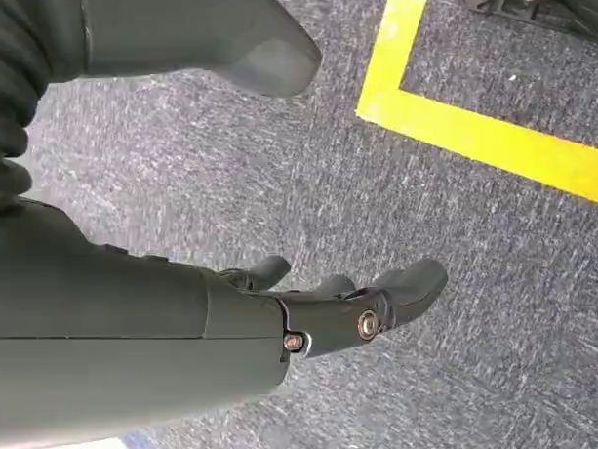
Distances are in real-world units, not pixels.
- pixel [323, 15] to pixel [219, 113] dist: 27 cm.
- depth to pixel [219, 113]: 81 cm.
- Euclidean pixel [182, 431]–pixel [142, 185]: 64 cm.
- camera-nearest of pixel [374, 385] and pixel [182, 431]: Pixel [374, 385].
- pixel [142, 185] range from camera: 100 cm.
